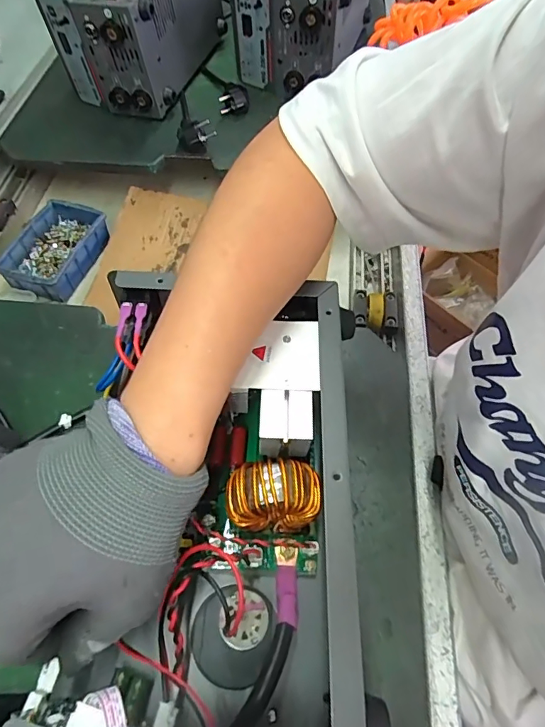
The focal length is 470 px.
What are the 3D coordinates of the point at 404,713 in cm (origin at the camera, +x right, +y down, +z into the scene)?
(9.2, 24.2, 34.7)

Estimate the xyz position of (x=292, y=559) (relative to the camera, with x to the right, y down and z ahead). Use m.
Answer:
(0.013, 0.126, 0.314)

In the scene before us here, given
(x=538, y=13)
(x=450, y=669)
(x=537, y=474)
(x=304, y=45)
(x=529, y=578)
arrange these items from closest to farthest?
(x=538, y=13) → (x=537, y=474) → (x=529, y=578) → (x=450, y=669) → (x=304, y=45)

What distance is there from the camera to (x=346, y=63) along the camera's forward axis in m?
0.27

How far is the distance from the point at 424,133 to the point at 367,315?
31.7cm

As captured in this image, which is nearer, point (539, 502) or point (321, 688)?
point (539, 502)

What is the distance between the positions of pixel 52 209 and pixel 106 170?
0.10m

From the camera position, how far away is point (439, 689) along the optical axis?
1.171 feet

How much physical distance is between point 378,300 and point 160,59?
0.47 m

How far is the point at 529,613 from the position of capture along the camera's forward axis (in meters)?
0.30

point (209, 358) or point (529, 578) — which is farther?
point (529, 578)

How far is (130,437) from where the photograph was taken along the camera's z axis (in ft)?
0.70

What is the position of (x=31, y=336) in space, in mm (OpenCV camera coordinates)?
(-261, -31, 505)

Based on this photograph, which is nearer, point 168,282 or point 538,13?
point 538,13

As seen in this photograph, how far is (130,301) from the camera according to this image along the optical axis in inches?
12.84

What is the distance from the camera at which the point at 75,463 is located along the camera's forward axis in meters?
0.21

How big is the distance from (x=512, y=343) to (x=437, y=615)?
0.24 metres

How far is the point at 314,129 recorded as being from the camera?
0.27 meters

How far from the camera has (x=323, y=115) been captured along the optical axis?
266 mm

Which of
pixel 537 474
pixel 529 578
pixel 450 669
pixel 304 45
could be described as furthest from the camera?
pixel 304 45

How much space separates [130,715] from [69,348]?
34.0cm

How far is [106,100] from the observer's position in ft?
2.26

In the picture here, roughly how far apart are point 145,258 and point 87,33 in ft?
1.00
